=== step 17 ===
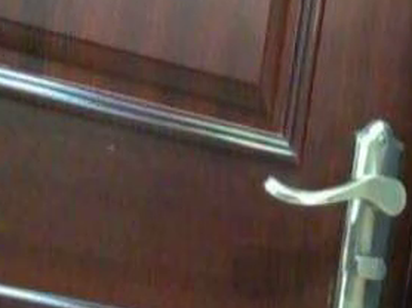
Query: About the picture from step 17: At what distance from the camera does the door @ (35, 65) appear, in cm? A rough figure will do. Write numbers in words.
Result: Forty-two centimetres.
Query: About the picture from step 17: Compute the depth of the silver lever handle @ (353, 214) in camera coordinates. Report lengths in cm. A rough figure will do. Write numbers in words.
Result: Forty-one centimetres.
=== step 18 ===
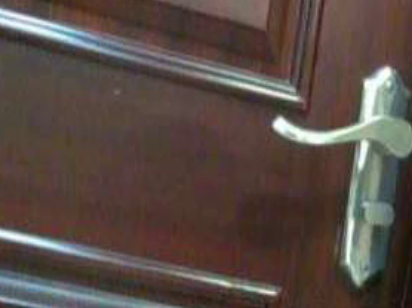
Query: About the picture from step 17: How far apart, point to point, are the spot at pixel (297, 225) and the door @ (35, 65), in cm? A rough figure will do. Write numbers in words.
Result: Twenty-four centimetres.
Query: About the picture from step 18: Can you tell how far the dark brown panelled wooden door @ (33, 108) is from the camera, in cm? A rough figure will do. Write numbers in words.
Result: Forty-one centimetres.
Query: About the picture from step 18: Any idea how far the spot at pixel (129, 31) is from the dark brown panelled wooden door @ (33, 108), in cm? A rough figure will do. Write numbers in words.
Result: Nine centimetres.
